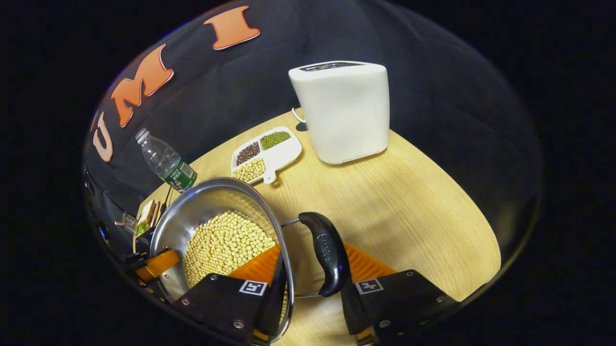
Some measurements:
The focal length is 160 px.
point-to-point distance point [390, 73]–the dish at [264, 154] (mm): 582
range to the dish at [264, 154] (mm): 291
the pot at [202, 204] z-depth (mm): 204
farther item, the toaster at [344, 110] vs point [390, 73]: point [390, 73]
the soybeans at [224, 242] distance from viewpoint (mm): 181
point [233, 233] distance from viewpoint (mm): 188
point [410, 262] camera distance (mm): 112
